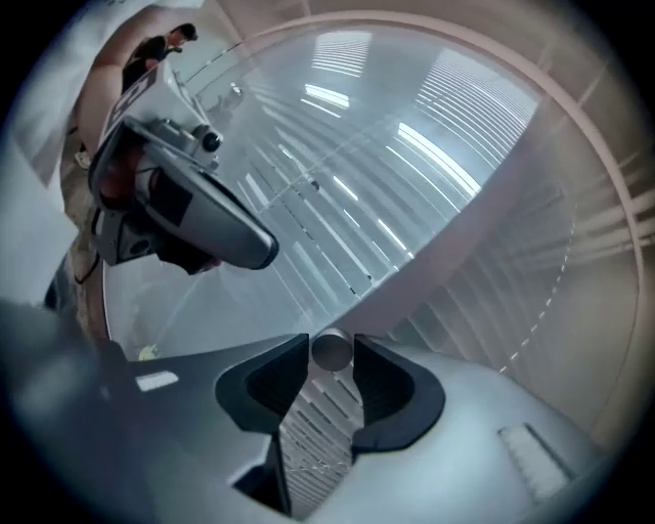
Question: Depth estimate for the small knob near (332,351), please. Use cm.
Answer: 9.9 cm.

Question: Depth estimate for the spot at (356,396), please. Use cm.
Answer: 13.6 cm.

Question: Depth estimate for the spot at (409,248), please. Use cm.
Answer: 15.2 cm.

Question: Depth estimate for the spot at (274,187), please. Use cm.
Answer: 20.5 cm.

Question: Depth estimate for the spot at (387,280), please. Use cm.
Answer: 11.3 cm.

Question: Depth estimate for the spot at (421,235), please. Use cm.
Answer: 15.1 cm.

